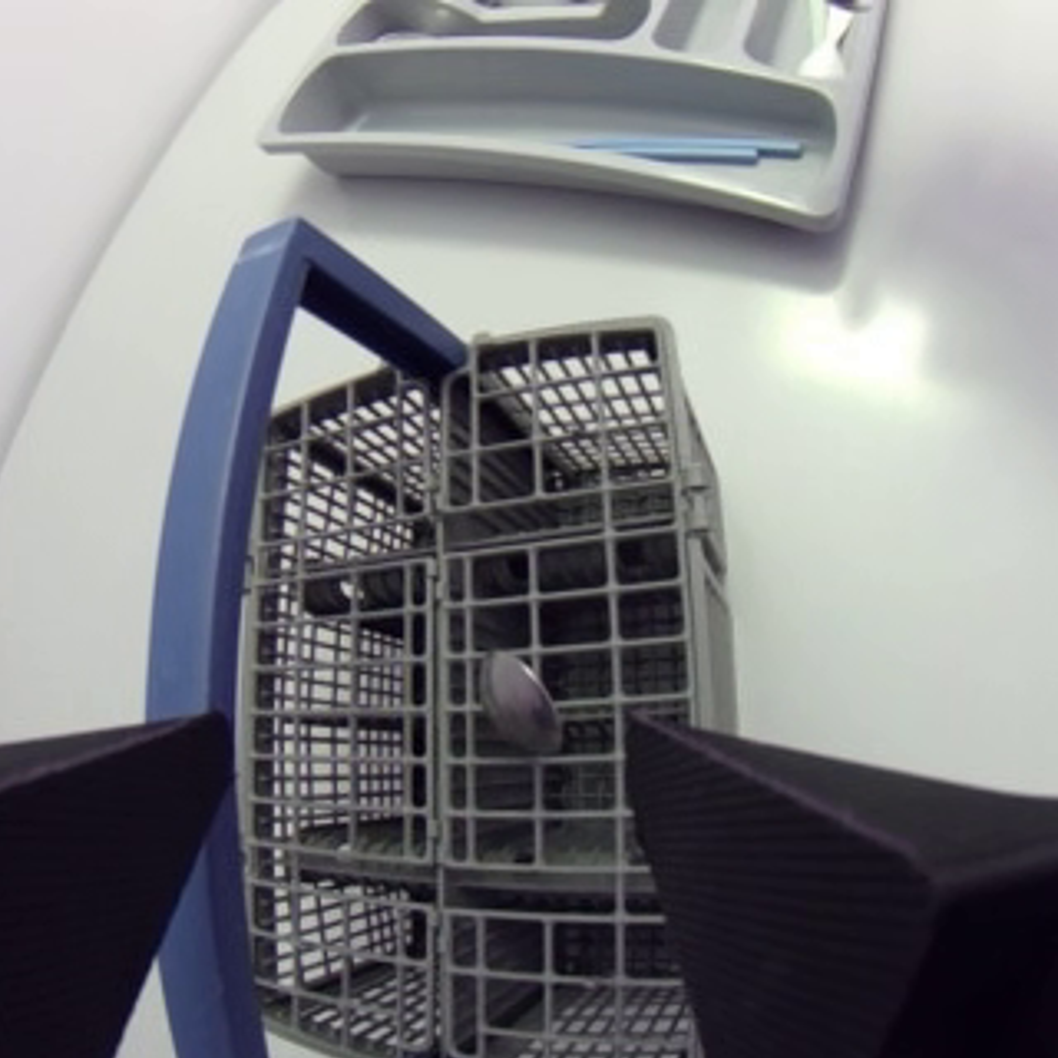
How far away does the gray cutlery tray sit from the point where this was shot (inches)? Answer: ~17.8in
